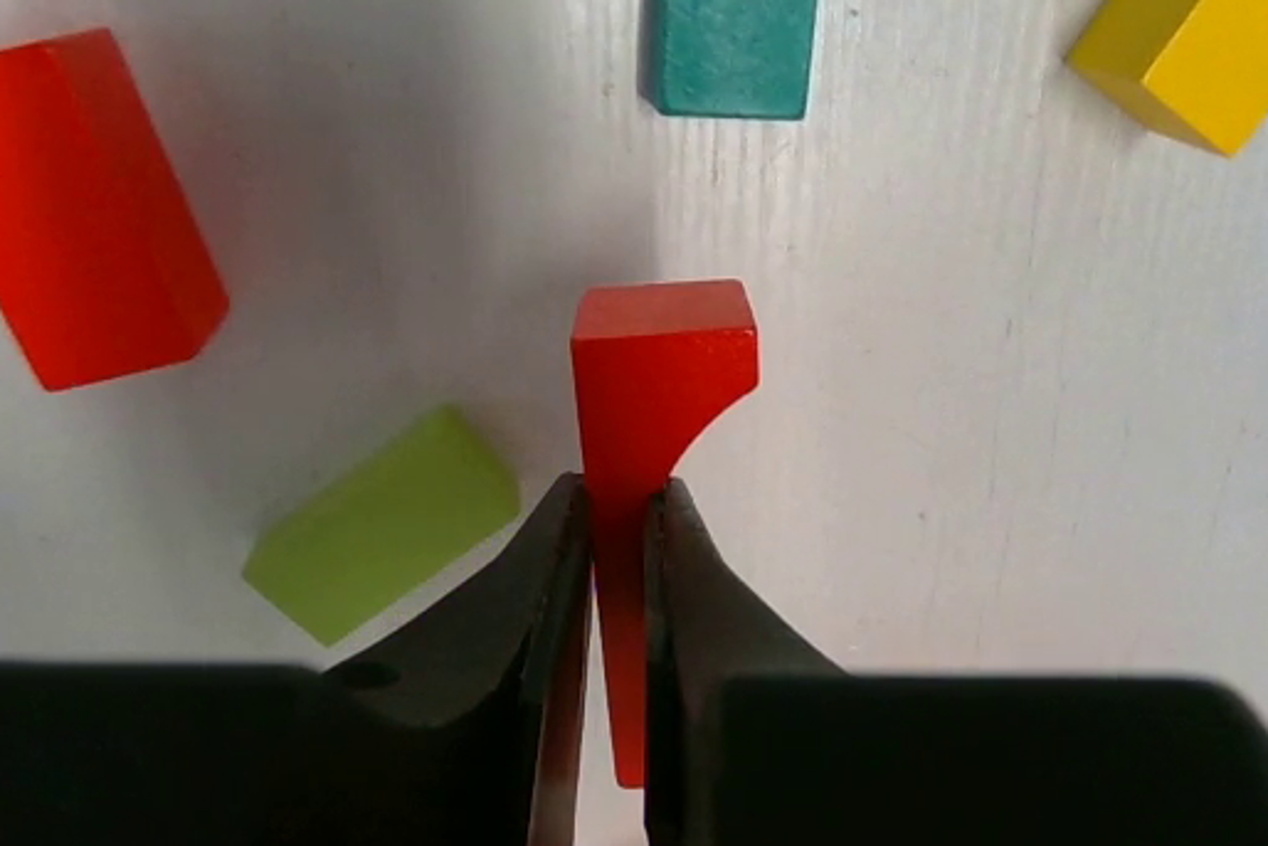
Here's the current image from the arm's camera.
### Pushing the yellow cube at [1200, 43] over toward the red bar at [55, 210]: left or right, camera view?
left

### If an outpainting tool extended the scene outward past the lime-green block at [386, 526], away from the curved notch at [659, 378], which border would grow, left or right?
left

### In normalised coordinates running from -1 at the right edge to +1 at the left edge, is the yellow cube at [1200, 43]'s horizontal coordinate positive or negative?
negative

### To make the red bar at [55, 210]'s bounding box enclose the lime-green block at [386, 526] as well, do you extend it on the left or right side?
right

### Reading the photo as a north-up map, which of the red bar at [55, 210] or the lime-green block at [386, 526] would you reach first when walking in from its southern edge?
the lime-green block

